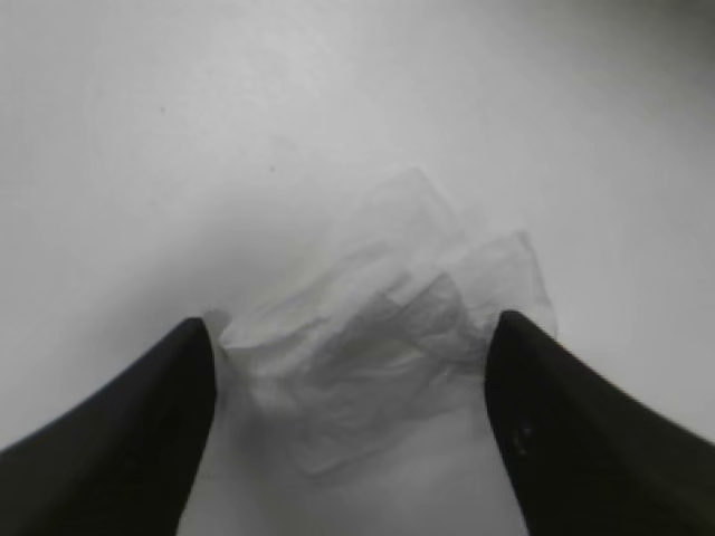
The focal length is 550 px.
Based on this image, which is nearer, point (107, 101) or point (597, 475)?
point (597, 475)

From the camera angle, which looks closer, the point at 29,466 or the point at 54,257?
the point at 29,466

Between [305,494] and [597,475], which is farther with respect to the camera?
[305,494]

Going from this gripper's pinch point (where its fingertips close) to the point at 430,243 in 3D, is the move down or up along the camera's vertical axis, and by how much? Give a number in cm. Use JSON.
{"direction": "up", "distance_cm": 2.6}

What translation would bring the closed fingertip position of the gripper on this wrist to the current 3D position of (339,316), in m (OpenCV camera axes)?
(-0.003, -0.011, -0.008)

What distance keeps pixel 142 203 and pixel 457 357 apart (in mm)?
76

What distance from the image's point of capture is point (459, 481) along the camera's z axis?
13.2 centimetres

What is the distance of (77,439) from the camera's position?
2.94 inches

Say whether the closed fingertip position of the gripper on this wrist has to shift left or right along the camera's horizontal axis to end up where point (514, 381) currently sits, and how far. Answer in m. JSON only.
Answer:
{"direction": "right", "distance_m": 0.031}

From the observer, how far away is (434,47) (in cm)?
12.0

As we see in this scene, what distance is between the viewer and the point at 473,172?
0.124 meters

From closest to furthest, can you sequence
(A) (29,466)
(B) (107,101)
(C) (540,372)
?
(A) (29,466) < (C) (540,372) < (B) (107,101)

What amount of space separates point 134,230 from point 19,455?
0.189 feet

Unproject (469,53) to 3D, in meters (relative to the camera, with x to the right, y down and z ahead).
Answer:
(0.024, -0.043, 0.121)

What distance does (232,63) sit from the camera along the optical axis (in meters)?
0.117

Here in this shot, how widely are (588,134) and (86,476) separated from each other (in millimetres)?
116

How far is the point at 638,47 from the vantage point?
12.4 centimetres

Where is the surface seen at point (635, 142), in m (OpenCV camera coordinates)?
(0.063, -0.024, 0.126)

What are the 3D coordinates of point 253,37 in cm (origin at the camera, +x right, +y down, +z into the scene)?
(-2.3, -4.5, 11.7)

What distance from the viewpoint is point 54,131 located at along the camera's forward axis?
0.116 metres

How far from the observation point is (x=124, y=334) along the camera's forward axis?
12.2 centimetres

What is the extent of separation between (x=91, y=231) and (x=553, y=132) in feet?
0.342

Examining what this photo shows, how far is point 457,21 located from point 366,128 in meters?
0.030

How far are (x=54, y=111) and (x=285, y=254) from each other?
5.6 cm

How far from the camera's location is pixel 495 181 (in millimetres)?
124

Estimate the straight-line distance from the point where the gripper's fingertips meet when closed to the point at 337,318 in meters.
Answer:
0.013

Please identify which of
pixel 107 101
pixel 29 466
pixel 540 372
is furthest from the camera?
pixel 107 101
